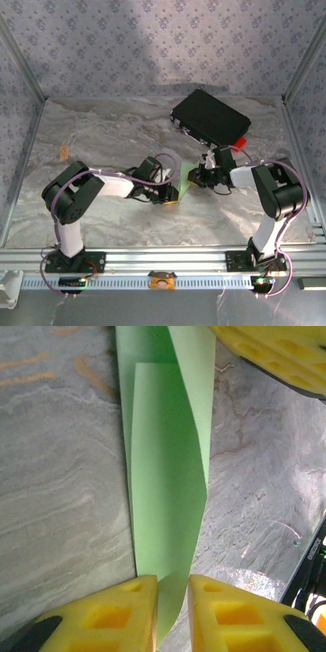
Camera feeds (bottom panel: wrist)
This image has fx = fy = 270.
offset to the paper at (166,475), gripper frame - 0 cm to the left / 4 cm up / 1 cm forward.
